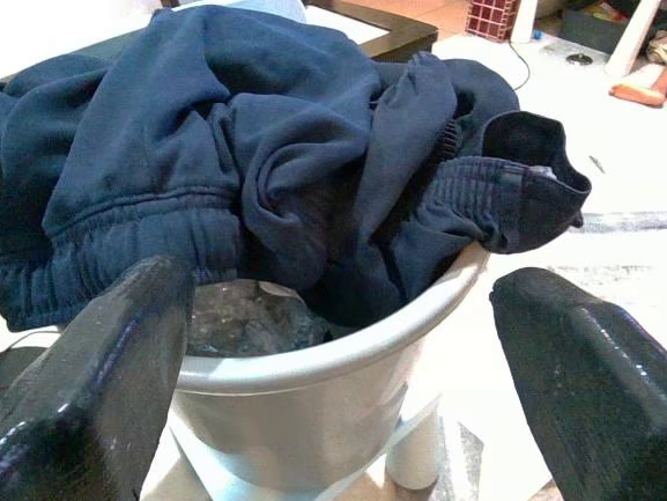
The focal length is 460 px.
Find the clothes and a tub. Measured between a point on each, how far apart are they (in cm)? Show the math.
Clothes: at (273, 152), depth ≈ 22.5 cm
Tub: at (318, 383), depth ≈ 22.9 cm
Difference in the image plane ≈ 11.6 cm
Depth difference = 22.9 − 22.5 = 0.4 cm
Straight-line distance = √(difference in the image plane² + depth difference²) = √(11.6² + 0.4²) = 11.6 cm
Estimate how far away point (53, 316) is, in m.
0.217
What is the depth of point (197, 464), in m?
0.524
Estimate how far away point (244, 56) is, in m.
0.323
